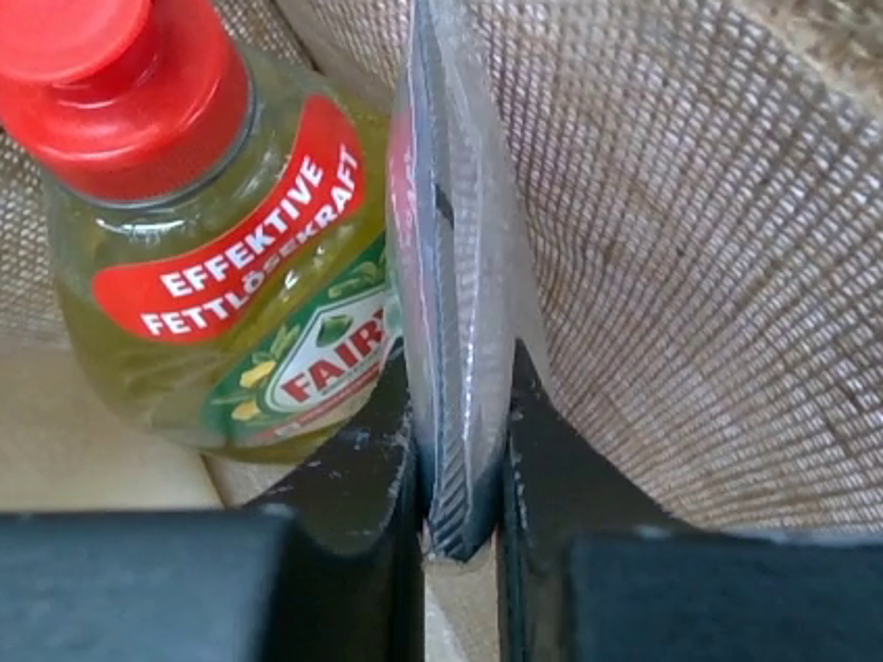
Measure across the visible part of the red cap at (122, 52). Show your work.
Actual size ≈ 2.9 cm
Edge pixels: (3, 120), (209, 3)
Size in pixels = √((209 − 3)² + (120 − 3)²) = 237 px
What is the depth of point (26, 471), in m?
0.205
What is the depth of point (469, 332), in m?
0.098
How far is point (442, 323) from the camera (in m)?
0.097
